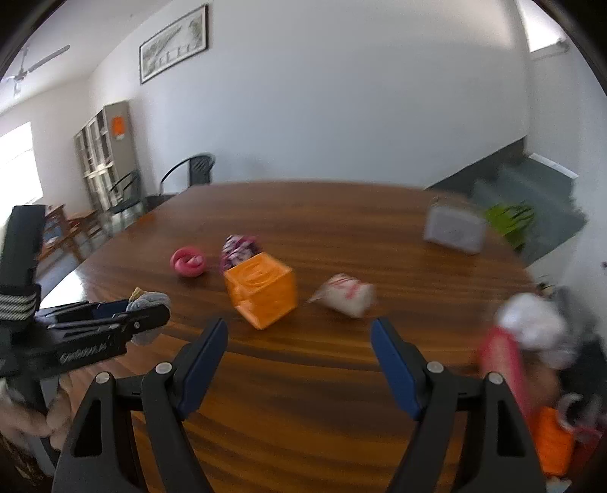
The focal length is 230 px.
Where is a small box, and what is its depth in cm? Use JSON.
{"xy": [262, 290], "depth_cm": 22.4}
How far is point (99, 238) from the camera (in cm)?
223.0
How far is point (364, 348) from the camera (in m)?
0.21
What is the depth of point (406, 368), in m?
0.07
